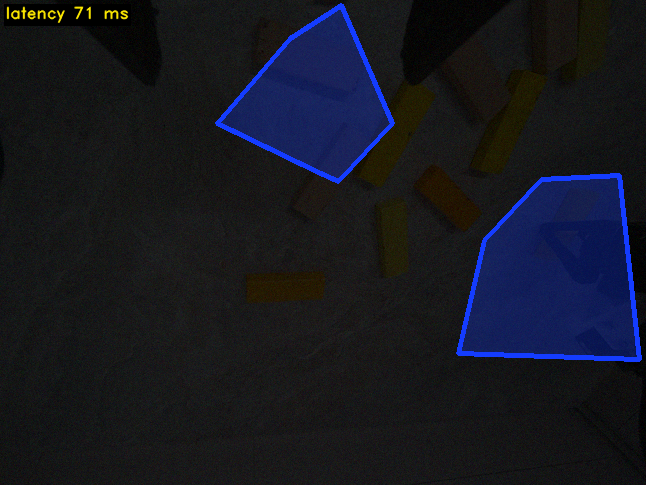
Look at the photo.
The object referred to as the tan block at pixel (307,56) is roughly 3.5 inches long.
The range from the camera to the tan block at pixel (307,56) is 8.7 inches.
